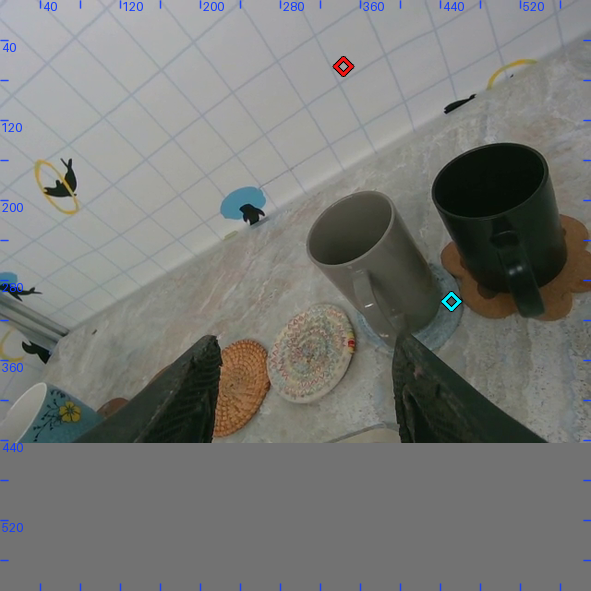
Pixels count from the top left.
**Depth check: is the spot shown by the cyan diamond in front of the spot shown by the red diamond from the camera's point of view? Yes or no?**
yes

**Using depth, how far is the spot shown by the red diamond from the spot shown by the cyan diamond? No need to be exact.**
They're about 361mm apart.

